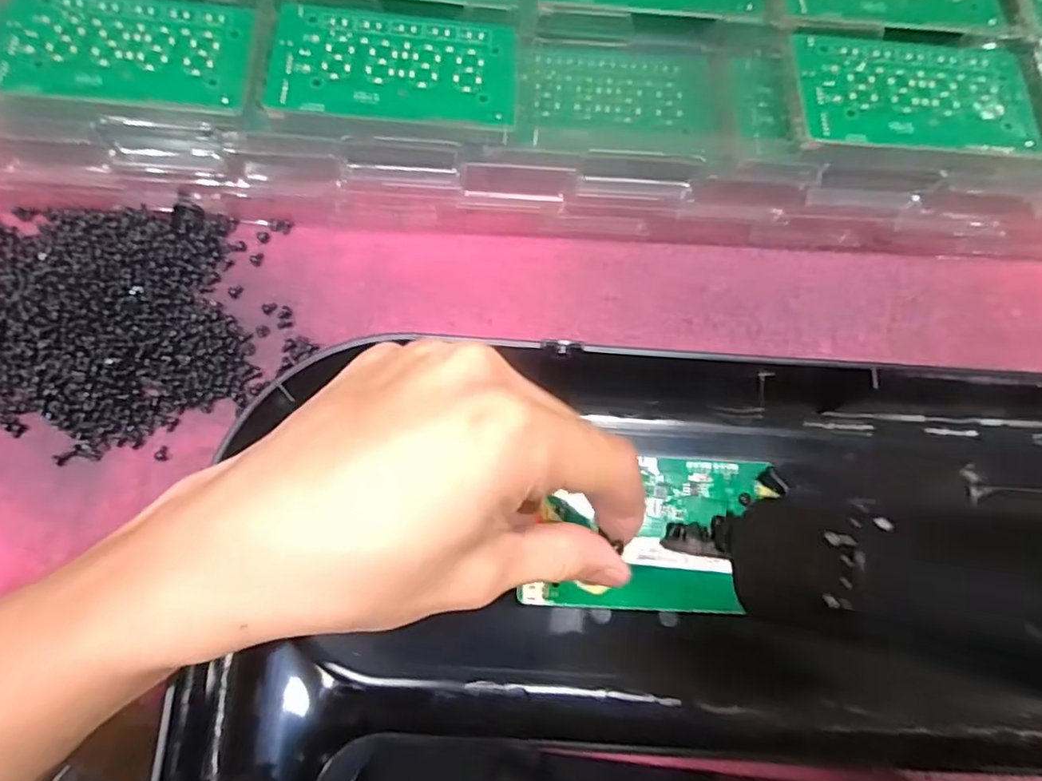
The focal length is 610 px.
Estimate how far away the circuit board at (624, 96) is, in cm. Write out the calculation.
Opposite edges: (531, 85), (713, 97)
Physical size ≈ 8.5 cm
Apparent size = sqrt((713 - 531)^2 + (97 - 85)^2) = 182 px
Depth = focal length * physical size / apparent size = 610 * 8.5 / 182 = 28.5 cm
